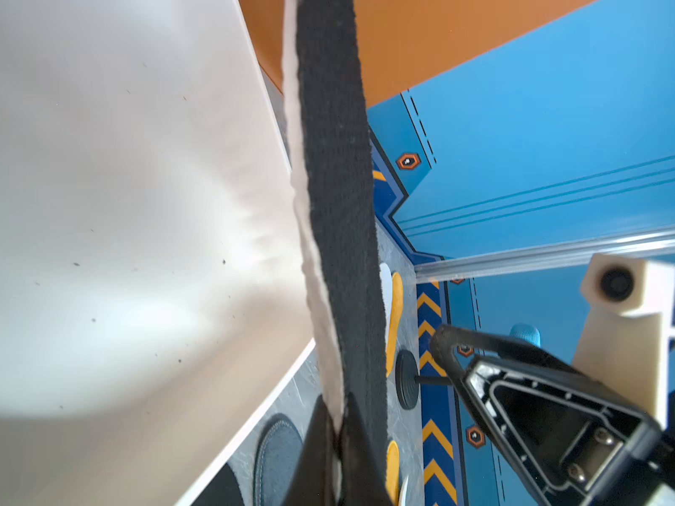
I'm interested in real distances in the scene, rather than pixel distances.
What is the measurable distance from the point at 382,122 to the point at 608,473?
0.44m

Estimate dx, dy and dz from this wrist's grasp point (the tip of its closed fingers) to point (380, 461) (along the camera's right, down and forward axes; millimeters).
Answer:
(10, -3, -28)

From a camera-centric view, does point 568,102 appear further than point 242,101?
Yes

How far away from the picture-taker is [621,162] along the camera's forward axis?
49.4cm

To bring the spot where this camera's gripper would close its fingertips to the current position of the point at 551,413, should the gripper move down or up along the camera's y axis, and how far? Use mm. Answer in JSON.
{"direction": "down", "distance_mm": 34}

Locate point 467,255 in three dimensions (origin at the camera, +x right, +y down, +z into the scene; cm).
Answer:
(38.1, 0.7, 83.1)

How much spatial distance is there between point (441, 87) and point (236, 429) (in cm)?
44.7

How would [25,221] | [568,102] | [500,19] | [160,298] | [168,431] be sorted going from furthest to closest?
1. [568,102]
2. [500,19]
3. [160,298]
4. [168,431]
5. [25,221]

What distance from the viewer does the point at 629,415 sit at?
0.464 feet

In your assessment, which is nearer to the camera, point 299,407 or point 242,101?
point 242,101

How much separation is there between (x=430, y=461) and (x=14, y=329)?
0.84m

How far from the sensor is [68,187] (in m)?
0.18

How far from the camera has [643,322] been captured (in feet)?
0.52

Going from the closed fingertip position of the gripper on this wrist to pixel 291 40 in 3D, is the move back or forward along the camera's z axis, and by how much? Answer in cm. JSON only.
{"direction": "back", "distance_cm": 3.3}

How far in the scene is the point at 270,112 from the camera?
252 millimetres

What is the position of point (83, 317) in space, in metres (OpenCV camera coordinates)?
(-0.155, 0.037, 0.173)

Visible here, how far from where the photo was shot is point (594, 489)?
0.14m

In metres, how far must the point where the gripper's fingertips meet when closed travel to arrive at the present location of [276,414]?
0.24

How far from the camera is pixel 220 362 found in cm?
24.1

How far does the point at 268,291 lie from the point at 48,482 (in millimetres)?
183

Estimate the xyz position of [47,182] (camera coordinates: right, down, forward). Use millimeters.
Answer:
(-172, -39, 168)

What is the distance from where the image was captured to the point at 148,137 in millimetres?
224

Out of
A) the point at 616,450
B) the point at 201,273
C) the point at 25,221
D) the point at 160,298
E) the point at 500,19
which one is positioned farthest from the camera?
the point at 500,19

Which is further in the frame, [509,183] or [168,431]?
[509,183]

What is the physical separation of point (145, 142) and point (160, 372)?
0.17 m

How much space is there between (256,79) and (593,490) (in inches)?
13.13

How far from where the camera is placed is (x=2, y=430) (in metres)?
0.14
